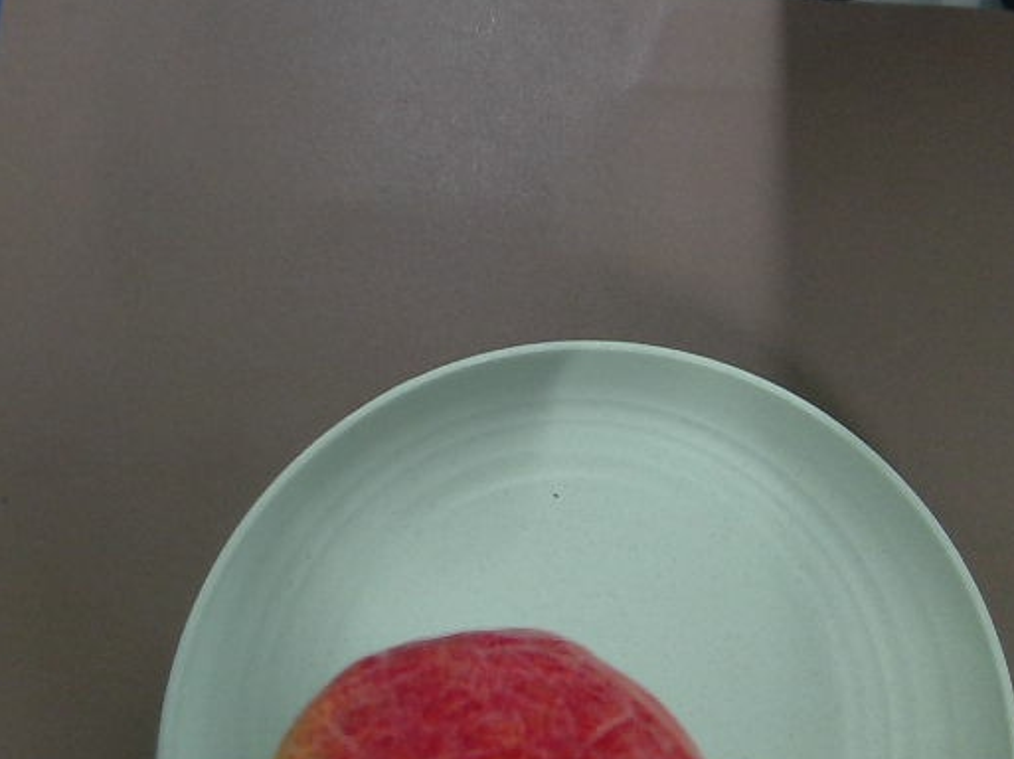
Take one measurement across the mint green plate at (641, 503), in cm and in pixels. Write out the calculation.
True size ≈ 20.3 cm
Edges: (218, 561), (959, 561)
Apparent size = 959 − 218 = 741 px
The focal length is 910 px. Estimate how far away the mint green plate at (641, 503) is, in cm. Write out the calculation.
Depth = focal length × true size / apparent size = 910 × 20.3 / 741 = 24.9 cm
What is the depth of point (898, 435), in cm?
28.1
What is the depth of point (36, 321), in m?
0.279
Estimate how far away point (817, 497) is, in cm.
26.1
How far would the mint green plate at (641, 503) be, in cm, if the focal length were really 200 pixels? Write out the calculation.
Depth = focal length × true size / apparent size = 200 × 20.3 / 741 = 5.5 cm
